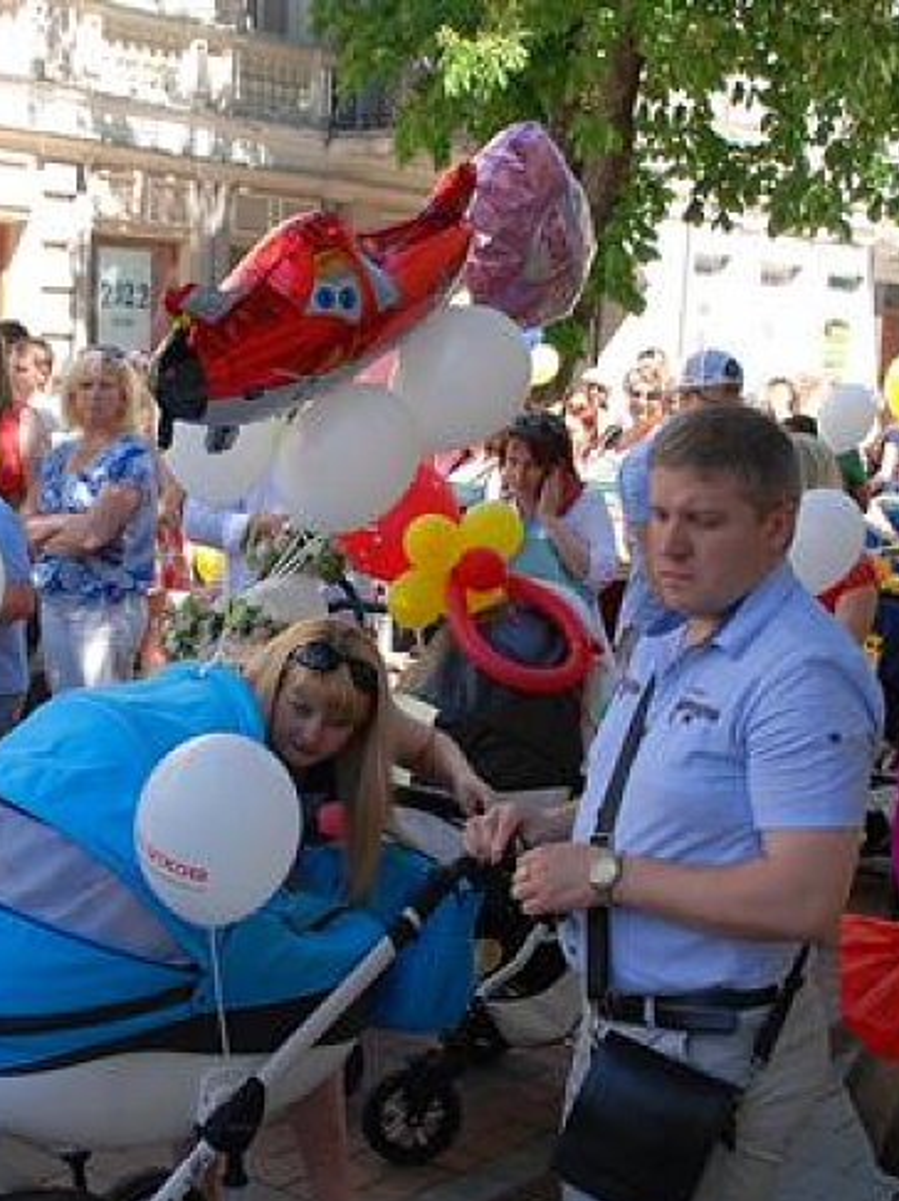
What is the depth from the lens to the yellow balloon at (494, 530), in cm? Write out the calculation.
Opposite edges: (459, 530), (523, 530)
Actual span across the line of sight ≈ 17.3 cm
Span in the image = 523 - 459 = 64 px
Focal length ≈ 1840 px
Distance from the camera = focal length · actual span / span in the image = 1840 · 17.3 / 64 = 497.4 cm
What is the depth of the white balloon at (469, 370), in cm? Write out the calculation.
Opposite edges: (461, 305), (461, 449)
Actual span across the line of sight ≈ 29.4 cm
Span in the image = 449 - 305 = 144 px
Distance from the camera = focal length · actual span / span in the image = 1840 · 29.4 / 144 = 375.7 cm
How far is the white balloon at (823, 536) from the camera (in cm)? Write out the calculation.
Opposite edges: (823, 489), (823, 594)
Actual span across the line of sight ≈ 30.6 cm
Span in the image = 594 - 489 = 105 px
Distance from the camera = focal length · actual span / span in the image = 1840 · 30.6 / 105 = 536.2 cm
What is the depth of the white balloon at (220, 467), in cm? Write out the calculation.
Opposite edges: (163, 457), (279, 447)
Actual span across the line of sight ≈ 26.5 cm
Span in the image = √((279 - 163)² + (457 - 447)²) = 116 px
Distance from the camera = focal length · actual span / span in the image = 1840 · 26.5 / 116 = 420.3 cm
